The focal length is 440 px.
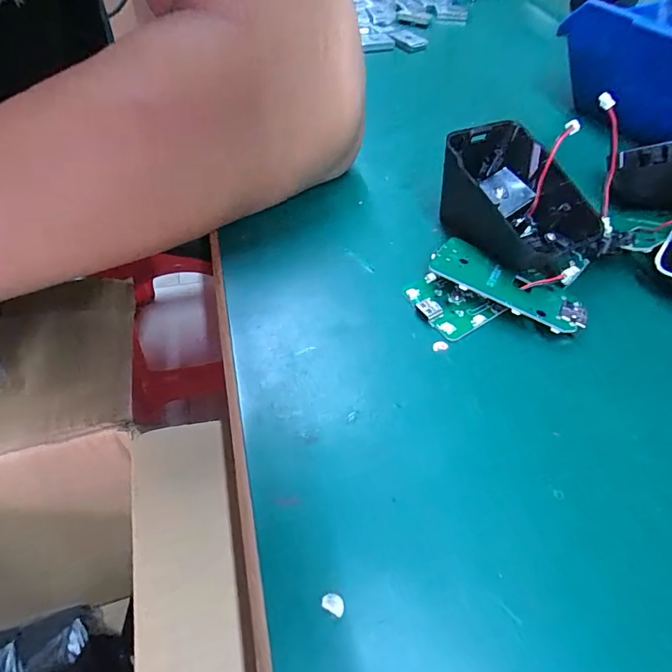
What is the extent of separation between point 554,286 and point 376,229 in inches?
3.28

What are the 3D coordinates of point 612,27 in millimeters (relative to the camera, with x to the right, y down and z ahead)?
(172, -192, 275)

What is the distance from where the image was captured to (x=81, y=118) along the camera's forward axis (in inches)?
6.25

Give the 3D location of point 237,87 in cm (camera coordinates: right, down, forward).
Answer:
(-3.7, -9.3, 16.5)

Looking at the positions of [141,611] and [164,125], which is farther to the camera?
[141,611]

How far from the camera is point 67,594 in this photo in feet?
1.56

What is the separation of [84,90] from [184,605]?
232 mm

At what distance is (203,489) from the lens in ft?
0.85

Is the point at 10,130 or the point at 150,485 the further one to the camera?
the point at 150,485

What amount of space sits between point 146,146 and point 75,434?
0.19m

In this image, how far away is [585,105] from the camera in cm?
29.3

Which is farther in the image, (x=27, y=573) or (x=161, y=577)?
(x=27, y=573)

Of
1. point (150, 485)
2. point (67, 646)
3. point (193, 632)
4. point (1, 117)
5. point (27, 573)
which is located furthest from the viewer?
point (67, 646)

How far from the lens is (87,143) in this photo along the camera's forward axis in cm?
16.0

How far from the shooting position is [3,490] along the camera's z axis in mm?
282

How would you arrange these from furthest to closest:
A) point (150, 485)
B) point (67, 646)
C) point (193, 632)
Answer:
point (67, 646) → point (150, 485) → point (193, 632)

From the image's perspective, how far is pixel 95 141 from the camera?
160 mm

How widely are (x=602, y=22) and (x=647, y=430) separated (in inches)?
9.96

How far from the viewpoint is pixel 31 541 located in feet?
1.14

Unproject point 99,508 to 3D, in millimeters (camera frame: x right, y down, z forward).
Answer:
(-176, 129, 329)

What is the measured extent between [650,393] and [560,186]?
108 millimetres

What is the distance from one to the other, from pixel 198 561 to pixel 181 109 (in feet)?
0.71

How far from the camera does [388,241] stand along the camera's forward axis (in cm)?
20.8
